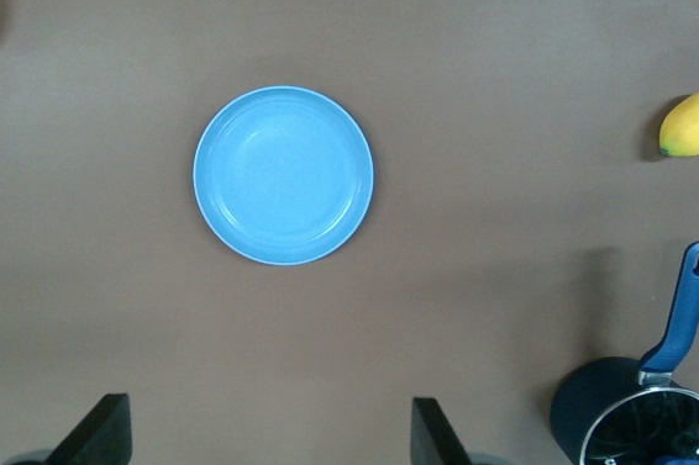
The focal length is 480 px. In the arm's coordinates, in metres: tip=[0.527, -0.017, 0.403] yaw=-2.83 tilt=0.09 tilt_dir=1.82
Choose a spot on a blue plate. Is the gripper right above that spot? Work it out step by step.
Blue plate: pixel (283, 159)
Spot straight below the gripper: (295, 214)
Gap right in the picture ≈ -0.013 m
Gap up in the picture ≈ 0.064 m
Picture right, in the arm's axes = (cos(yaw), sin(yaw)) = (cos(-2.83), sin(-2.83)) = (-0.952, -0.307)
Picture up, in the arm's axes = (-sin(yaw), cos(yaw)) = (0.307, -0.952)
Move = gap right × picture right + gap up × picture up = -0.013 × (-0.952, -0.307) + 0.064 × (0.307, -0.952) = (0.032, -0.057) m
Target = tip + move = (0.527, -0.017) + (0.032, -0.057) = (0.559, -0.074) m
Distance to move = √(0.032² + (-0.057)²) = 0.065 m
Lined up (within 0.02 m)? 0.065 ≥ 0.02, so no
